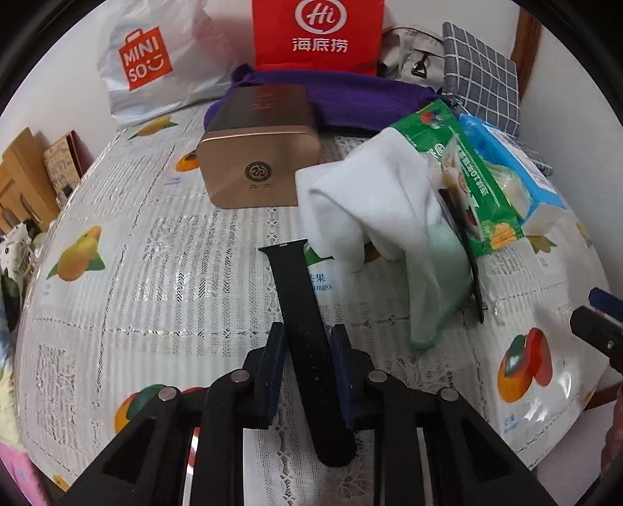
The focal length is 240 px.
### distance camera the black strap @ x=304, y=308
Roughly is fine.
around 13 centimeters

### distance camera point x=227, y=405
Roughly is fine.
around 6 centimeters

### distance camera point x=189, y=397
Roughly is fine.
around 7 centimeters

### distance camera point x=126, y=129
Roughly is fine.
around 28 centimeters

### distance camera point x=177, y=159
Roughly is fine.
around 22 centimeters

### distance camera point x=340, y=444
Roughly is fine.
around 10 centimeters

